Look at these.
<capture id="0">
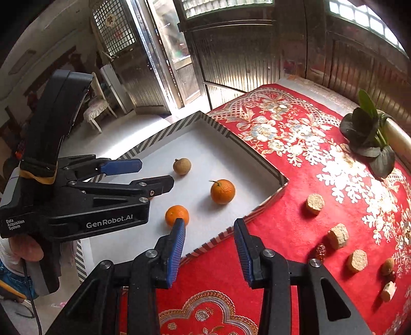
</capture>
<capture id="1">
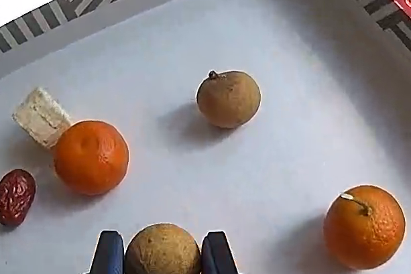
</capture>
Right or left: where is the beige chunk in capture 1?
left
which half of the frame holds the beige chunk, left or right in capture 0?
right
